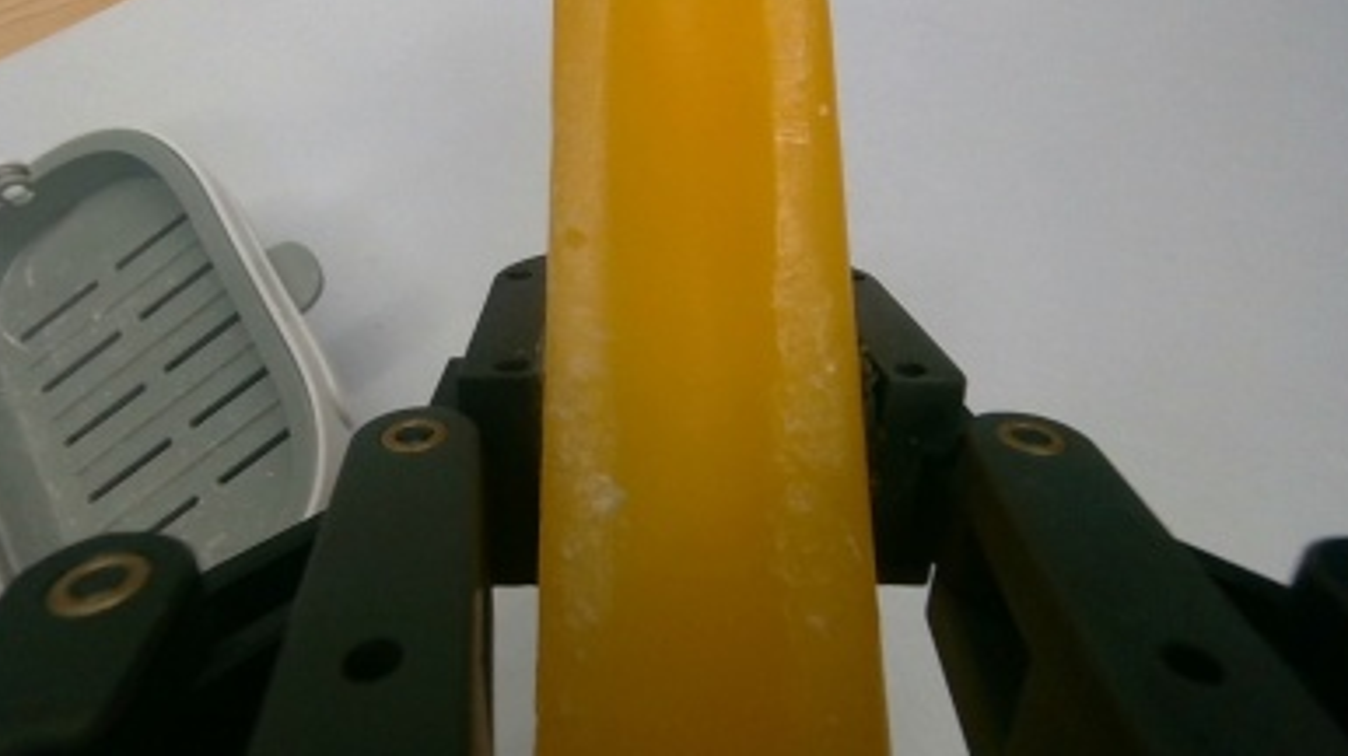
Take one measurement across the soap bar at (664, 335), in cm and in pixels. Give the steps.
True span ≈ 3.2 cm
Opposite edges: (547, 335), (852, 335)
Span in pixels = 852 − 547 = 305 px
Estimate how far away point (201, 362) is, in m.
0.18
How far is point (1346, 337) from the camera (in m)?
0.23
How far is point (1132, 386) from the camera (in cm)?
22.7
